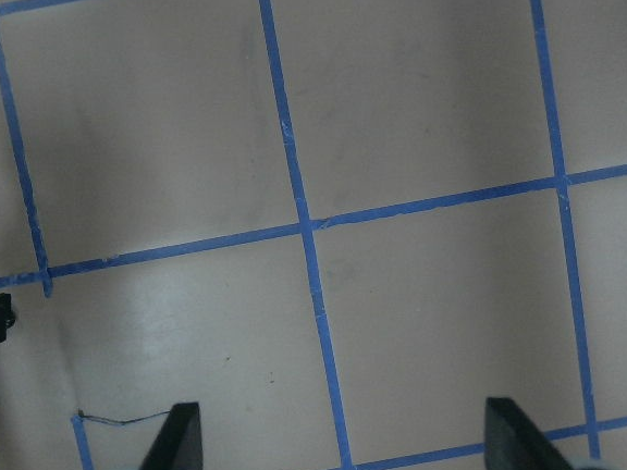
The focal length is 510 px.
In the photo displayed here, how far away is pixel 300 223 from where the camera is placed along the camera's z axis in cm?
46.8

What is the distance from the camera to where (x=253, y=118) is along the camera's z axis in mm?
457

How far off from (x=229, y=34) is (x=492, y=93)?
0.795ft

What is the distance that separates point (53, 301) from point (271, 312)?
0.669ft

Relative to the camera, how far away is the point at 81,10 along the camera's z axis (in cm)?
44.3

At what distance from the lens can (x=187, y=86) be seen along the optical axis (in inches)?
17.82

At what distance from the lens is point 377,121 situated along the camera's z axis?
0.460m

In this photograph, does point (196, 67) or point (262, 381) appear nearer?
point (196, 67)

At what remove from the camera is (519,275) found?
1.566 ft

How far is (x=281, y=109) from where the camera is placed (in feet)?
1.499

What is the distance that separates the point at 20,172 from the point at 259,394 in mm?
302

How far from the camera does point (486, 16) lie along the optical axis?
45.3 cm

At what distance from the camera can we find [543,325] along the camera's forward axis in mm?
483

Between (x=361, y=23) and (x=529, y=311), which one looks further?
(x=529, y=311)

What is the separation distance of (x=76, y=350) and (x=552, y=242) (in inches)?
18.00

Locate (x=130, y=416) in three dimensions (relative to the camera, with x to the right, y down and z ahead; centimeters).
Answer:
(-17.6, 17.4, 48.2)

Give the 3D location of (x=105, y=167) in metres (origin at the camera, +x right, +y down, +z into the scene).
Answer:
(-0.190, -0.062, 0.458)

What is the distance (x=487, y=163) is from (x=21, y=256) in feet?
1.438

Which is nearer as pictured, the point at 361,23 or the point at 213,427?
the point at 361,23

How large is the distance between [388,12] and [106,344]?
0.400 m

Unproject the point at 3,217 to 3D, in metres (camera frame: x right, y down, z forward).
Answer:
(-0.285, -0.017, 0.460)
